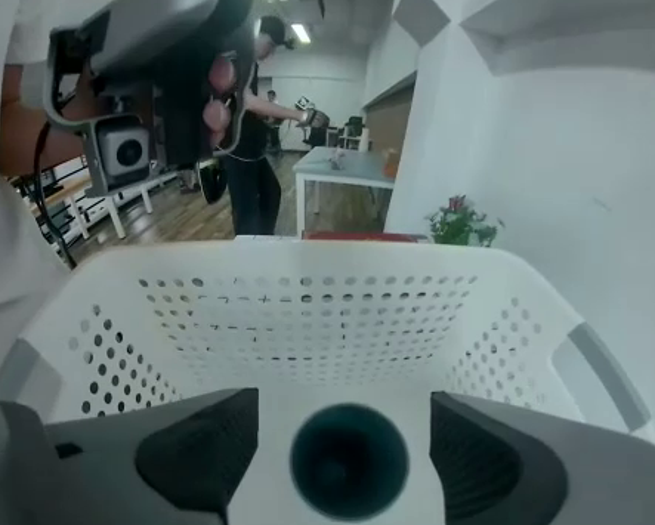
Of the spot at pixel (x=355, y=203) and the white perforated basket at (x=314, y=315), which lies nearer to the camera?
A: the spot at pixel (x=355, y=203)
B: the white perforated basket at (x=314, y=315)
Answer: B
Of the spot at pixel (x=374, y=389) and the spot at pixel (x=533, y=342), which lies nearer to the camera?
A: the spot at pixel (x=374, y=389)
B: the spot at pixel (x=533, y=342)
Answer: B
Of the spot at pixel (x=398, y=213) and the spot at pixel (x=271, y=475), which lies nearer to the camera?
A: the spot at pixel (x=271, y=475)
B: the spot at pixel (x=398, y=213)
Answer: A
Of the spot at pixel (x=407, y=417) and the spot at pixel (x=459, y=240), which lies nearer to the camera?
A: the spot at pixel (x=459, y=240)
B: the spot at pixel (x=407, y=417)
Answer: B
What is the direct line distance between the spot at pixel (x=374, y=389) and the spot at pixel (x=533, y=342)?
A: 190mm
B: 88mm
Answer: A
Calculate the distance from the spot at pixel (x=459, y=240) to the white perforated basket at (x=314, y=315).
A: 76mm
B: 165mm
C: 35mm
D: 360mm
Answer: D
